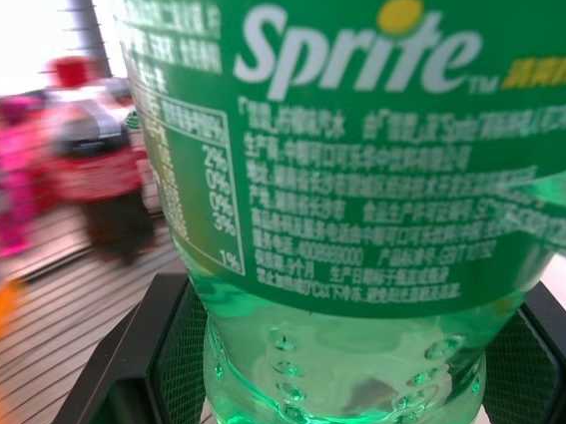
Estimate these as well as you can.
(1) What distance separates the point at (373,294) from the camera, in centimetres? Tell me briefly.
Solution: That's 5.3 centimetres.
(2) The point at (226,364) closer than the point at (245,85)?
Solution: nope
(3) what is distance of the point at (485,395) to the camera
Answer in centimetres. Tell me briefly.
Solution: It's 7.4 centimetres away.
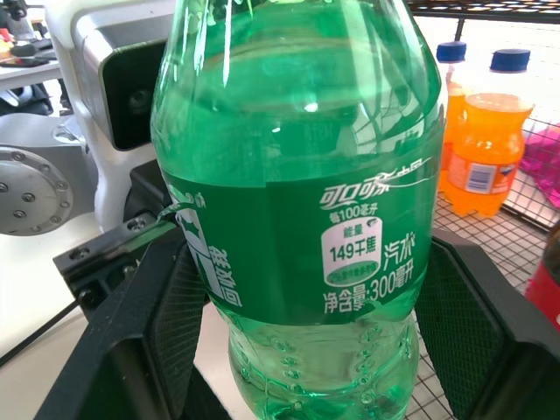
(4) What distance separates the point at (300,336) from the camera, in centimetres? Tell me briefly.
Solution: That's 6.8 centimetres.
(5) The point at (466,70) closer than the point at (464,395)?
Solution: nope
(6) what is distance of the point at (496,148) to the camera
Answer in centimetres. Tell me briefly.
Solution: It's 30.3 centimetres away.
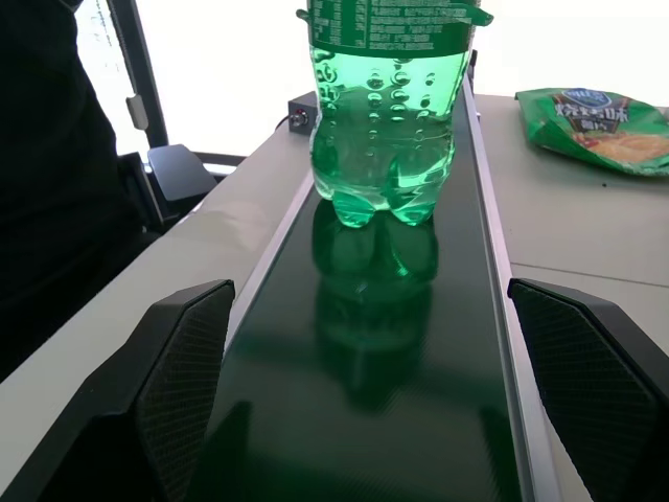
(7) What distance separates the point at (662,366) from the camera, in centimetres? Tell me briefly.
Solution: That's 6.2 centimetres.
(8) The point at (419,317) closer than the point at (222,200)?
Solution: yep
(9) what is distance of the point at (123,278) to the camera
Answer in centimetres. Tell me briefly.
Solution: It's 25.9 centimetres away.
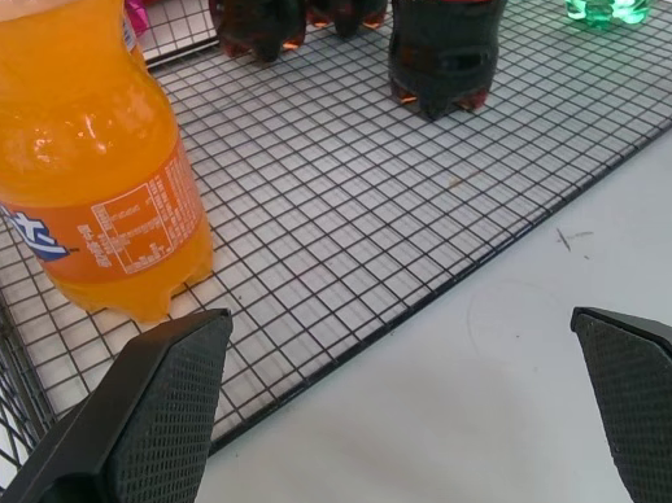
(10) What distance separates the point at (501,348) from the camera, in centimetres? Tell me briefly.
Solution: That's 18.9 centimetres.
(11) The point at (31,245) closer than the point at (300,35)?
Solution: yep
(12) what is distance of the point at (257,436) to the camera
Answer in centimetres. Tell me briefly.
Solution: It's 17.1 centimetres away.
